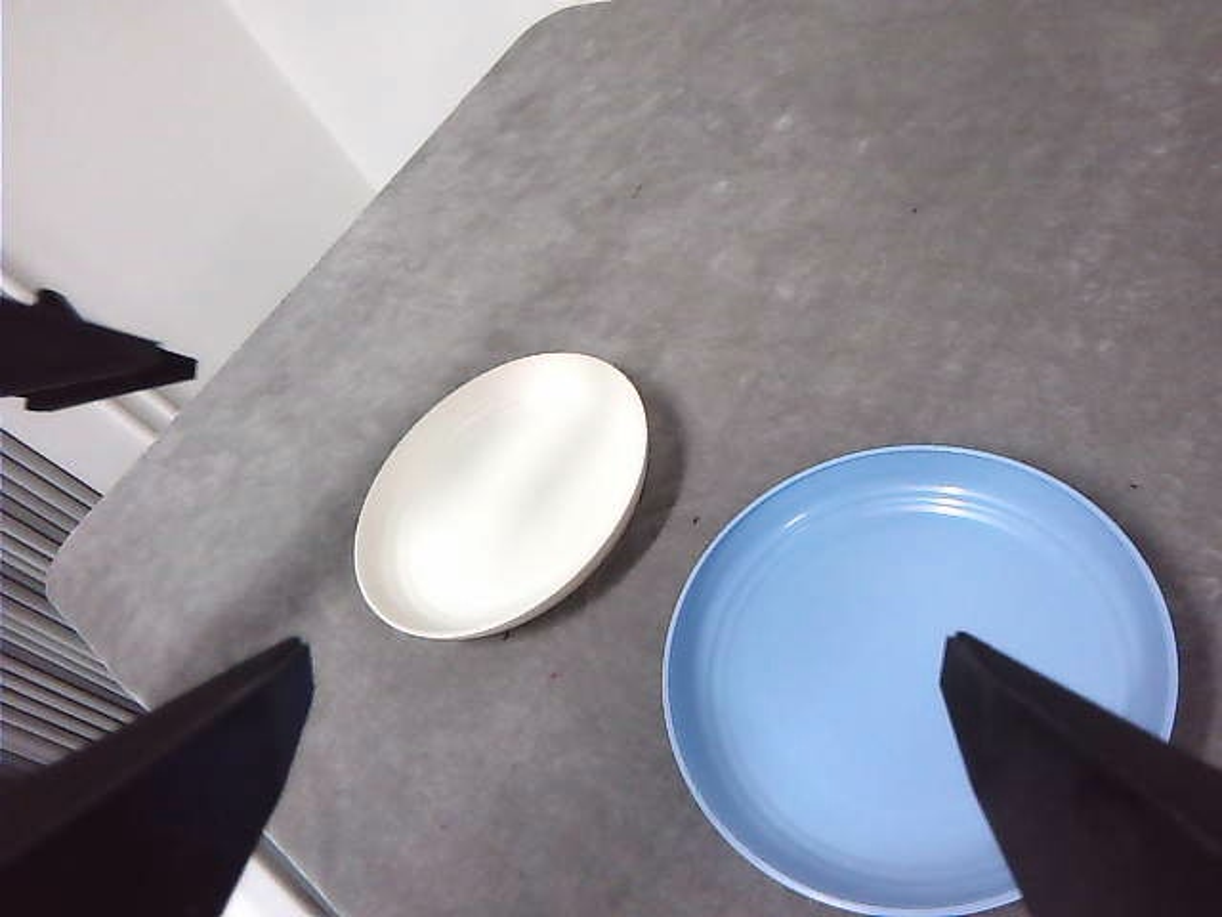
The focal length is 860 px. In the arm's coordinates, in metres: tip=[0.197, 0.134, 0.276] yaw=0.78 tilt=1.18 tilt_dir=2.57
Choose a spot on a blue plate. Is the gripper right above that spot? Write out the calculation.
Blue plate: at (917, 669)
Where the gripper would land: below the picture
Error right in the picture ~ 0.010 m
Error up in the picture ~ 0.122 m
Picture right, in the arm's axes = (cos(yaw), sin(yaw)) = (cos(0.78), sin(0.78)) = (0.711, 0.703)
Picture up, in the arm's axes = (-sin(yaw), cos(yaw)) = (-0.703, 0.711)
Move = error right * picture right + error up * picture up = 0.010 * (0.711, 0.703) + 0.122 * (-0.703, 0.711) = (-0.079, 0.094) m
Goal = tip + move = (0.197, 0.134) + (-0.079, 0.094) = (0.118, 0.228) m
Length of the move = sqrt((-0.079)**2 + 0.094**2) = 0.123 m
Lined up (within 0.02 m)? 0.123 >= 0.02, so no
